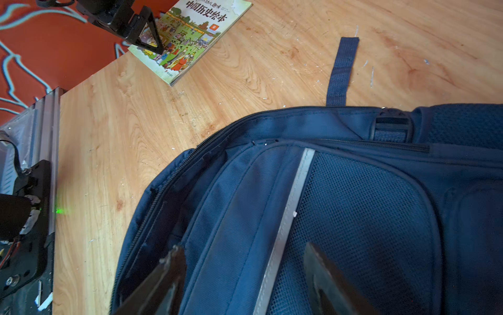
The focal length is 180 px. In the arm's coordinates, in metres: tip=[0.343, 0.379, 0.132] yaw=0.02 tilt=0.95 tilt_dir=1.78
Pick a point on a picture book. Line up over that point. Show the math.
Picture book: pixel (190, 35)
Where the gripper would land: (262, 250)
Error right in the picture ≈ -0.141 m
Error up in the picture ≈ 0.383 m
Picture right, in the arm's axes = (cos(yaw), sin(yaw)) = (cos(0.02), sin(0.02)) = (1.000, 0.020)
Picture up, in the arm's axes = (-sin(yaw), cos(yaw)) = (-0.020, 1.000)
Move = error right × picture right + error up × picture up = -0.141 × (1.000, 0.020) + 0.383 × (-0.020, 1.000) = (-0.149, 0.380) m
Target = tip + move = (0.343, 0.379) + (-0.149, 0.380) = (0.194, 0.759) m
Length of the move = √((-0.149)² + 0.380²) = 0.408 m
Lined up before moving (within 0.02 m)? 0.408 ≥ 0.02, so no
